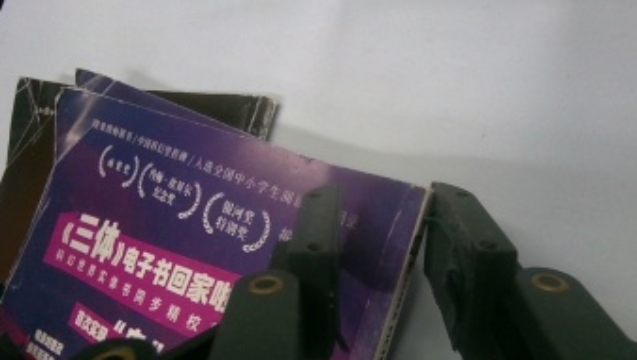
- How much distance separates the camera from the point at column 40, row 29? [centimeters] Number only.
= 32.9
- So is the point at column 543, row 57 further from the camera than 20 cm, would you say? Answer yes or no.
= no
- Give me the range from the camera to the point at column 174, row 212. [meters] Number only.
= 0.148
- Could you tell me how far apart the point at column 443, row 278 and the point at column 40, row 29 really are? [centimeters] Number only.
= 36.7
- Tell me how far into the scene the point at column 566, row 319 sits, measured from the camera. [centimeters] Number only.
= 5.8
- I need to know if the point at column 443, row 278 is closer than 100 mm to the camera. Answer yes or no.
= yes
